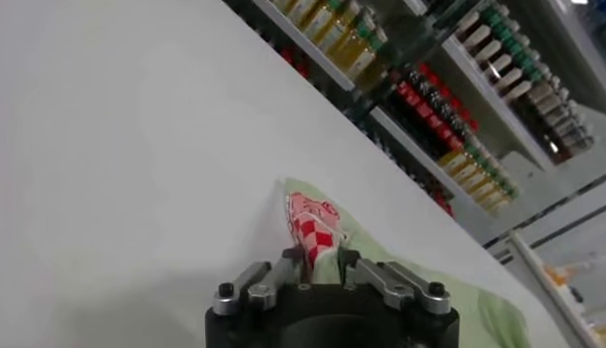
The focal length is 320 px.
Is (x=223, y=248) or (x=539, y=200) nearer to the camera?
(x=223, y=248)

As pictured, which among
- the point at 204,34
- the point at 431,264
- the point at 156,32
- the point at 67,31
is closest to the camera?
the point at 67,31

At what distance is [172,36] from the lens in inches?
12.37

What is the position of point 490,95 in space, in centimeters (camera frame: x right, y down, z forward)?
(75.1, -31.1, 125.3)

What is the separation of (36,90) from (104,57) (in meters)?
0.07

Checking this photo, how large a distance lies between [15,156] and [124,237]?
6.2 cm

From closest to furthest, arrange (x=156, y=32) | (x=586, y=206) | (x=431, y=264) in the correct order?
1. (x=156, y=32)
2. (x=431, y=264)
3. (x=586, y=206)

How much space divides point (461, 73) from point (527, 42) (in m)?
0.30

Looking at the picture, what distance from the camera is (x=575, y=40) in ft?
3.86

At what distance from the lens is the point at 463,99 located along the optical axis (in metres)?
1.57

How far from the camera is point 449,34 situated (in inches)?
41.33

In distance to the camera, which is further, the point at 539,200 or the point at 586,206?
the point at 586,206

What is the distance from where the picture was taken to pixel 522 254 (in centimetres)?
130.5

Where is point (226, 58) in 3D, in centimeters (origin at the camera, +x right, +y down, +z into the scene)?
(-8.9, -13.5, 37.0)

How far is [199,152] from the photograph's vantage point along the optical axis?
24.0cm

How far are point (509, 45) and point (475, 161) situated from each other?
0.48m

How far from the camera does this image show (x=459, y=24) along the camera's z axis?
104.2cm

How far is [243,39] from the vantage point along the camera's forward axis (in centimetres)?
44.3

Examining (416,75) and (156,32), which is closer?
(156,32)

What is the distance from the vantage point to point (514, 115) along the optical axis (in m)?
1.30

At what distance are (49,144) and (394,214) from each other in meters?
0.39

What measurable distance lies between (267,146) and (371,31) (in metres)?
1.04

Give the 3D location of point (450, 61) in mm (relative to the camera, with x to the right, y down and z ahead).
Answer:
(669, -510, 1427)
